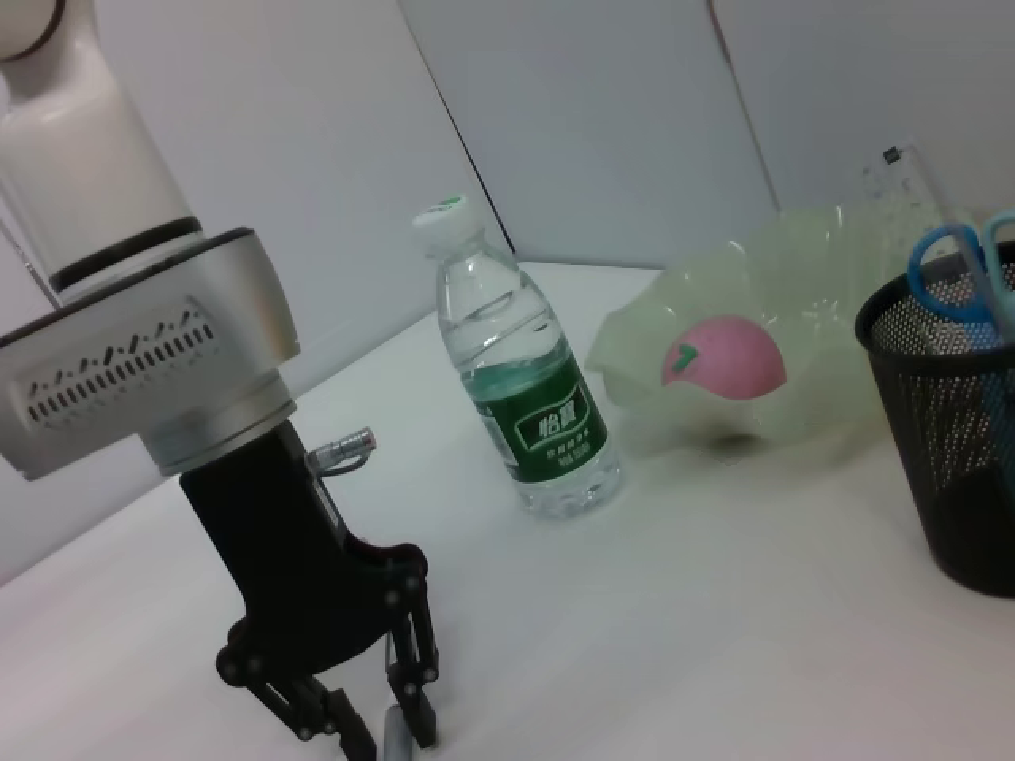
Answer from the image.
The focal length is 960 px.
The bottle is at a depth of 481 mm.
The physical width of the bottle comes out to 58 mm.
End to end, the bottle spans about 179 mm.
